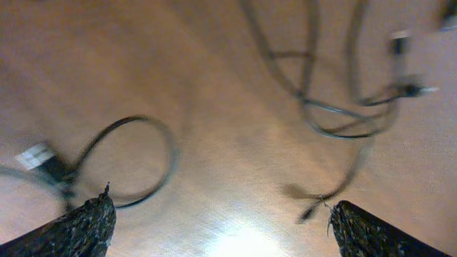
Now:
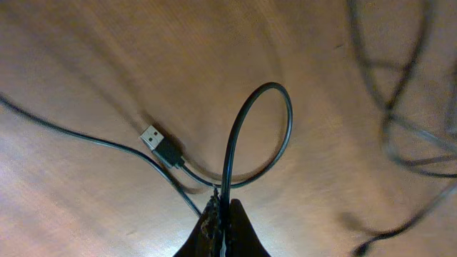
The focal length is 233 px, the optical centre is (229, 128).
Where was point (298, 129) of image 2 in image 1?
[228, 121]
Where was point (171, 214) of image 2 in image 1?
[131, 219]
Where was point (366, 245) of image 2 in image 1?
[311, 208]
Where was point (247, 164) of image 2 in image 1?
[190, 160]
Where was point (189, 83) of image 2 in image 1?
[120, 99]
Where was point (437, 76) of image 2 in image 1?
[335, 55]
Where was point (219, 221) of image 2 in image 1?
on the gripper
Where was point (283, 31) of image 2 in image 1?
[194, 40]
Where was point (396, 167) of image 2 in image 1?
[321, 137]
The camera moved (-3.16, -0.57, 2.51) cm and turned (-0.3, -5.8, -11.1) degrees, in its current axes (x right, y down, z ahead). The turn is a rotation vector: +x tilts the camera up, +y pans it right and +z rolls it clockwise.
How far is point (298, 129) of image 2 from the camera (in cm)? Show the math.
Match in image 1: (228, 121)
Lens distortion: small
With the camera's turn undone = (228, 121) rotated by (0.3, 5.8, 11.1) degrees = (253, 122)
Parallax in x = 253 − 298 = -45 px
Pixels from centre = 253 − 229 = 24 px
Depth = (focal length × move right − pixels from centre × move ahead) ÷ parallax = (233 × (-3.16) − 24 × 2.51) ÷ (-45) = (-736.28 − 60.24) ÷ (-45) = -796.52 ÷ (-45) = 17.7 cm
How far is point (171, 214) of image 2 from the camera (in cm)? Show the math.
Match in image 1: (131, 219)
Lens distortion: small
With the camera's turn undone = (131, 219) rotated by (0.3, 5.8, 11.1) degrees = (143, 197)
Parallax in x = 143 − 171 = -28 px
Pixels from centre = 143 − 229 = -86 px
Depth = (focal length × move right − pixels from centre × move ahead) ÷ parallax = (233 × (-3.16) − (-86) × 2.51) ÷ (-28) = (-736.28 − (-215.86)) ÷ (-28) = -520.42 ÷ (-28) = 18.6 cm
